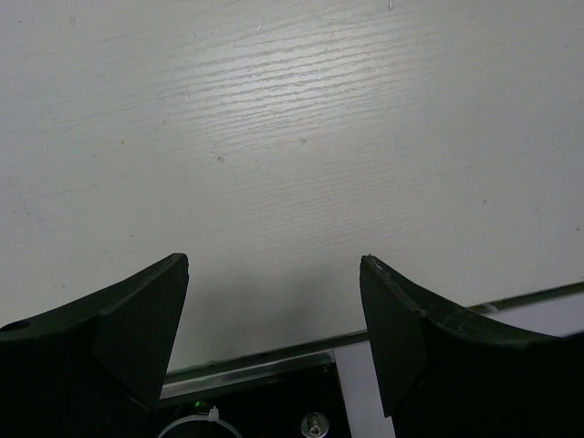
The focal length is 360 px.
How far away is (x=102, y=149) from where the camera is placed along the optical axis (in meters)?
0.228

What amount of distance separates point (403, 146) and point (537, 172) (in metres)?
0.090

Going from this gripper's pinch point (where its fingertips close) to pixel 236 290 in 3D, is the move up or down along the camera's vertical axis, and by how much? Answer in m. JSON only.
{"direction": "down", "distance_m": 0.029}

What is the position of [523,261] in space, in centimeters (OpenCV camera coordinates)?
(16.0, 2.6, 23.8)

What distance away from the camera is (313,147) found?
22.9 centimetres

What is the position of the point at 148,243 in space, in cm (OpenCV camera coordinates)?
(-9.0, 1.4, 23.5)

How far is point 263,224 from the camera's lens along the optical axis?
234 mm

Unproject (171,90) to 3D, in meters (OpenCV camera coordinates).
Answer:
(-0.072, -0.083, 0.224)

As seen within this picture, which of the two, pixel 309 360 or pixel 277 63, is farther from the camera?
pixel 309 360

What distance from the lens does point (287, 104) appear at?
0.740 feet

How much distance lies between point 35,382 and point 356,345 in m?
0.209

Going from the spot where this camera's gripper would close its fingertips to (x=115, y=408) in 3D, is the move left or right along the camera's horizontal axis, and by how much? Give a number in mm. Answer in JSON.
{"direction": "left", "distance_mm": 37}

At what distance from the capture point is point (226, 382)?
9.59 inches

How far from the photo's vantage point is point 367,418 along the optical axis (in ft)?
0.811

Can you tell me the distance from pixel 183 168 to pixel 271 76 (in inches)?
3.16

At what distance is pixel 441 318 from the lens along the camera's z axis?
8.1 cm

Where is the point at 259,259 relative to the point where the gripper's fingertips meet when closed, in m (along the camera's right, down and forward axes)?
(-0.011, 0.008, 0.088)

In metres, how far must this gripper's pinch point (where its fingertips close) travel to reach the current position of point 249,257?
0.090

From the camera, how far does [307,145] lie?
0.229m

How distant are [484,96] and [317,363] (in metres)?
0.206

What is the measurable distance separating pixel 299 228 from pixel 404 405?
0.151 m

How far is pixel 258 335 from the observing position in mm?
243

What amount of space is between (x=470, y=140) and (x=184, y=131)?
18.3 cm
